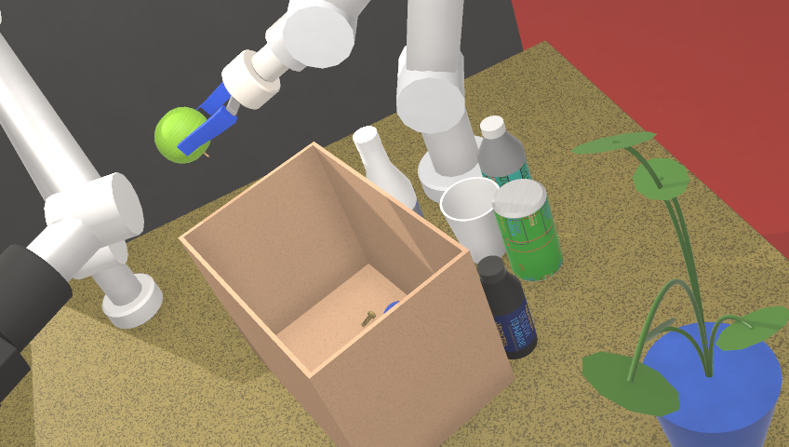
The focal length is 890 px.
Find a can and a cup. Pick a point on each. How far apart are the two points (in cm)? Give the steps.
Can: pixel (528, 229), depth ~ 104.8 cm
Cup: pixel (469, 206), depth ~ 117.0 cm
Gap in the image plane ~ 6.6 cm
Depth gap = 117.0 - 104.8 = 12.2 cm
Straight-line distance = sqrt(gap in the image plane**2 + depth gap**2) = sqrt(6.6**2 + 12.2**2) = 13.9 cm
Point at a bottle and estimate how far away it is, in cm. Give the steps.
Location: (508, 307)
Opposite edges: (491, 311), (525, 299)
Span in pixels = sqrt((525 - 491)**2 + (311 - 299)**2) = 36 px
Physical span ~ 4.2 cm
Depth = focal length * physical span / span in pixels = 890 * 4.2 / 36 = 103.8 cm
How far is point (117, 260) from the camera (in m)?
1.207
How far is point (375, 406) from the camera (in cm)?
89.5
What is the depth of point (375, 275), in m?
1.205
